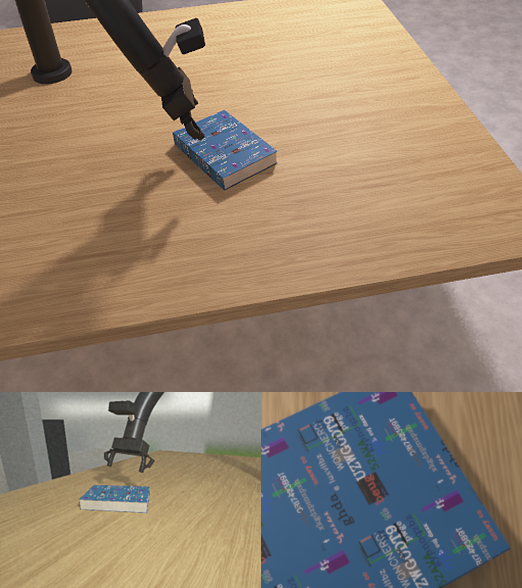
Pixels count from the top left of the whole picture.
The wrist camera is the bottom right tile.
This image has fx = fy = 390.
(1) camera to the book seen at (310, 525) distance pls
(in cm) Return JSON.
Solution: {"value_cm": 20.0}
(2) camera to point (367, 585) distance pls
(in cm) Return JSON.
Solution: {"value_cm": 19.9}
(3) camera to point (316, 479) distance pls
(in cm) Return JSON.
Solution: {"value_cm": 20.7}
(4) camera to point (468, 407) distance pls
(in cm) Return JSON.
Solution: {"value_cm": 26.8}
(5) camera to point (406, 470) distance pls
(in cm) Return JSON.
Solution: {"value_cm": 21.8}
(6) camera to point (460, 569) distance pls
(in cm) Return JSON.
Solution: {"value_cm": 21.1}
